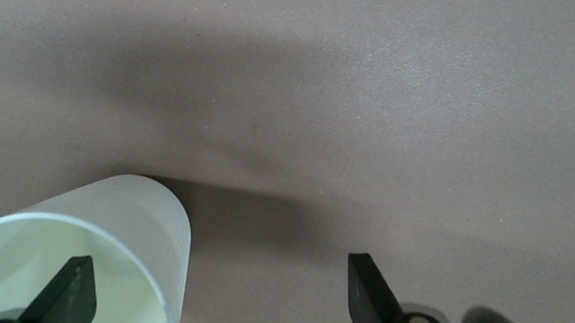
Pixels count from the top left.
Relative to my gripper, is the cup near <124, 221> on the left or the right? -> left
